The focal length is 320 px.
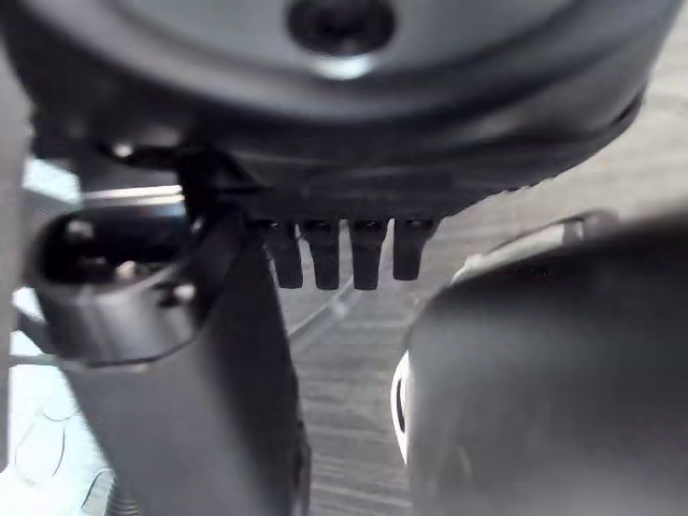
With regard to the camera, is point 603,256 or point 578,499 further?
point 603,256

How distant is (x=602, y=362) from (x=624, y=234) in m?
0.053

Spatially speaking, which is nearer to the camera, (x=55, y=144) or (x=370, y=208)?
(x=55, y=144)

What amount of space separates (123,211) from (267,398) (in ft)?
0.155

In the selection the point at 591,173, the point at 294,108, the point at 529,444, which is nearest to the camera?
the point at 294,108

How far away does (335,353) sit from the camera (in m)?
0.687

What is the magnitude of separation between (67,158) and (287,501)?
0.086m

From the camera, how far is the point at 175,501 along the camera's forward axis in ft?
0.202

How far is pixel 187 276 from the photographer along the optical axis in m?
0.052

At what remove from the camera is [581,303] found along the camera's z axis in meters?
0.103

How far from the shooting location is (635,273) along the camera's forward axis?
9.9 cm

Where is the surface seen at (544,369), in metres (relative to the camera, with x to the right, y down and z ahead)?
(0.062, 0.031, 0.100)

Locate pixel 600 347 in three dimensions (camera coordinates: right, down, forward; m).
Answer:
(0.073, 0.022, 0.092)

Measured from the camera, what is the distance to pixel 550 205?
58.1 cm

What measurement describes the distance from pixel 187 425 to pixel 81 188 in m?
0.042

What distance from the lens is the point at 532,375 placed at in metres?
0.102

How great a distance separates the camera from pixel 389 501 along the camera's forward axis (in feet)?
2.041

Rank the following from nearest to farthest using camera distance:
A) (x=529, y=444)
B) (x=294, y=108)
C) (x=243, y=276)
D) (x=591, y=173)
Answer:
(x=294, y=108) → (x=243, y=276) → (x=529, y=444) → (x=591, y=173)

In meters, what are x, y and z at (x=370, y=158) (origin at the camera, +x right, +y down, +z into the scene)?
(0.005, -0.019, 0.056)

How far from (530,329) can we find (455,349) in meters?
0.033

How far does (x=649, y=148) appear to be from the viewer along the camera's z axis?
1.746 feet

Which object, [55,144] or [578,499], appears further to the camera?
[578,499]

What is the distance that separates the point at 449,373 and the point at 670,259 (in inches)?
3.10
